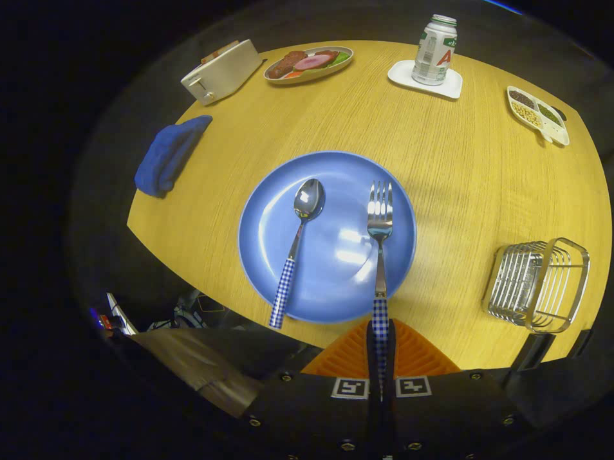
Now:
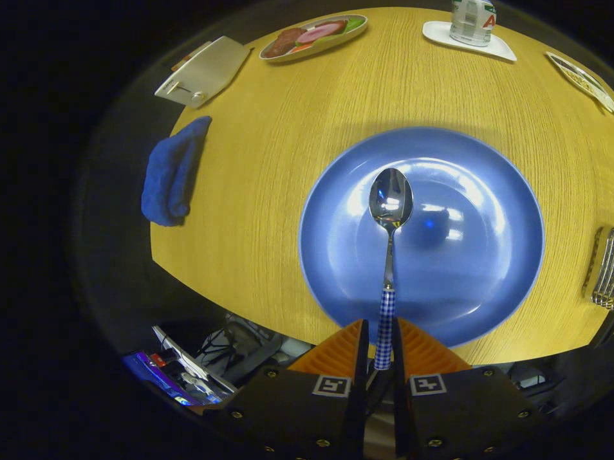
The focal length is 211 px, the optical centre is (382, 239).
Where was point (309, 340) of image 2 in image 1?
[233, 305]
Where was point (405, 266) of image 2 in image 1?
[309, 253]
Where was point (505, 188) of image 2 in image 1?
[395, 200]
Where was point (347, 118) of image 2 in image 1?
[301, 141]
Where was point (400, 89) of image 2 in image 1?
[345, 122]
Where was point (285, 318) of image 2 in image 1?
[218, 284]
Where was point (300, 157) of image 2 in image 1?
[261, 164]
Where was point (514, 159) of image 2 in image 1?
[416, 181]
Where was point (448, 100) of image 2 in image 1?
[377, 134]
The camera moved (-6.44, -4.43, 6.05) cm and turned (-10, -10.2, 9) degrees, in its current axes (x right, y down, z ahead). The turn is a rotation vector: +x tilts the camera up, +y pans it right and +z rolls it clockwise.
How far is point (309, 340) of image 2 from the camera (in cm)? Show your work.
In image 1: (233, 305)
Lens distortion: too large to triangulate
Depth by eye ≈ 21.2 cm
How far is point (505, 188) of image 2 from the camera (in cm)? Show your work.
In image 1: (395, 200)
Lens distortion: too large to triangulate
Depth by eye ≈ 15.8 cm
